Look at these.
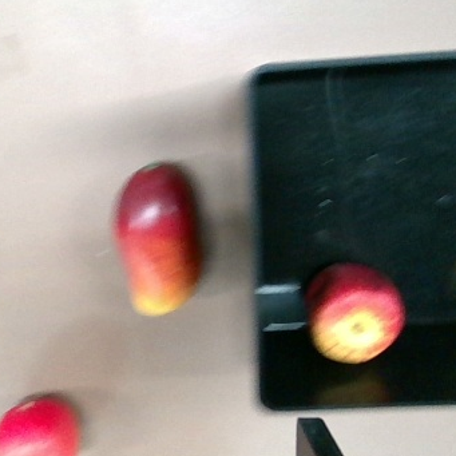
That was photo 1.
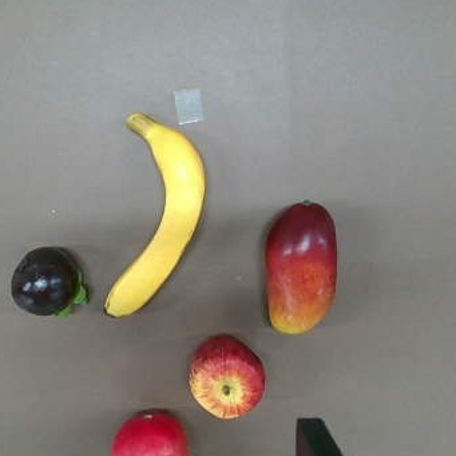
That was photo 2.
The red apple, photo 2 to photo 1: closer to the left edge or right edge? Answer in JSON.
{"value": "right edge"}

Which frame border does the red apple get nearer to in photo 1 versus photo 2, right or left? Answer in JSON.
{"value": "right"}

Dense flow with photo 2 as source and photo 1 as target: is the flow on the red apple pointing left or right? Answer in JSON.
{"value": "right"}

